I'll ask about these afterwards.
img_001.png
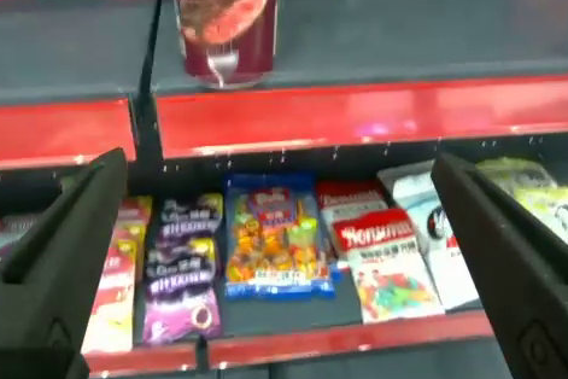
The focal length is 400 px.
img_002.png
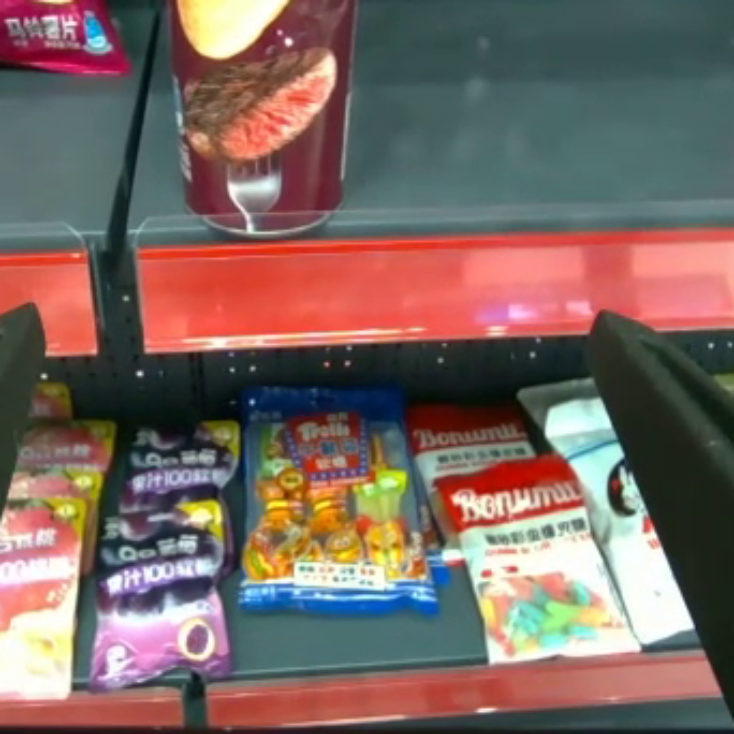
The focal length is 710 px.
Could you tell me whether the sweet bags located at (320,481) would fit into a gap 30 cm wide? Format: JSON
{"value": true}

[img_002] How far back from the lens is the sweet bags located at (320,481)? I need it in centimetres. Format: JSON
{"value_cm": 63.9}

